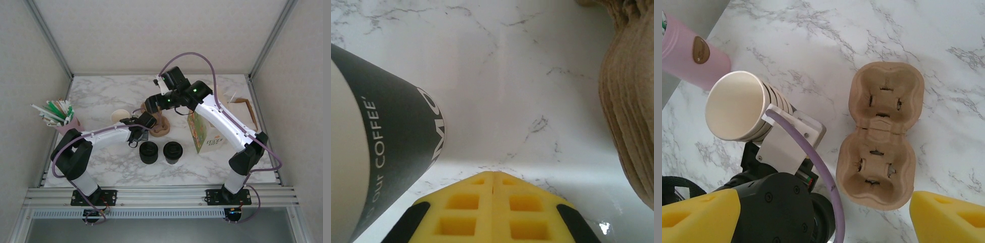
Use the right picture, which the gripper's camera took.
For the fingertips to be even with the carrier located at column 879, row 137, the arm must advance 18.4cm.
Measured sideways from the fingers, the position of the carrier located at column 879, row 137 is 7.8cm to the right.
